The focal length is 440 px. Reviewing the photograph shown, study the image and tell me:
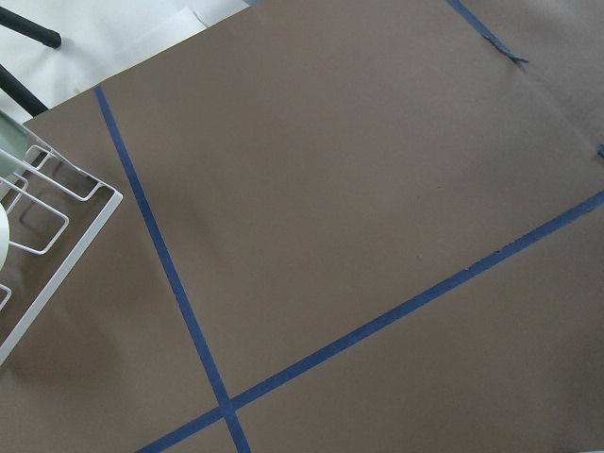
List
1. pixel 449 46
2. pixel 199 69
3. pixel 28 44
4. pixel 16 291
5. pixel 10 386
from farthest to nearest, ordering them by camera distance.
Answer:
pixel 28 44
pixel 199 69
pixel 449 46
pixel 16 291
pixel 10 386

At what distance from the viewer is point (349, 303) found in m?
0.38

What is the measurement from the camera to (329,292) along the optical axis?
38.6cm

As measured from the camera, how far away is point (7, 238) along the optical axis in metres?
0.34

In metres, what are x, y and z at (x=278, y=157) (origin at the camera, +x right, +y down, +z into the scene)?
(-0.024, -0.073, 0.443)

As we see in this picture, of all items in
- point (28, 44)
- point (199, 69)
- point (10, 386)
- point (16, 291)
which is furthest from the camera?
point (28, 44)

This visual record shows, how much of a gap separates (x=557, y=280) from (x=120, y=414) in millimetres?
384

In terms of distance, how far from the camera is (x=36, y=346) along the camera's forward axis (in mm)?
406

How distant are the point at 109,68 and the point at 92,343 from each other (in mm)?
439

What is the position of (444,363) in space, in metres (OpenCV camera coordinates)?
(0.114, 0.108, 0.352)

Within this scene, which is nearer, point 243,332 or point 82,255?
point 243,332

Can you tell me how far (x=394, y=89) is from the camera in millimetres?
452

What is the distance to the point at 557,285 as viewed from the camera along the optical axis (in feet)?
1.18

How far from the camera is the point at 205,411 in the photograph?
365 millimetres

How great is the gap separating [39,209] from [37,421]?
8.16 inches

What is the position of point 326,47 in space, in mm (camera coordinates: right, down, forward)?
(26, -200, 484)

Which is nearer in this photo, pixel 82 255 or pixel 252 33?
pixel 82 255

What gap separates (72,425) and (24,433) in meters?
0.05

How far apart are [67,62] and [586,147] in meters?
0.70

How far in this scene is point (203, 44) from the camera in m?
0.51

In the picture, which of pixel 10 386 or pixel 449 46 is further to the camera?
pixel 449 46

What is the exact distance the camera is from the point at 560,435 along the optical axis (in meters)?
0.32

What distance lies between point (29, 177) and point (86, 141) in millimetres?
71
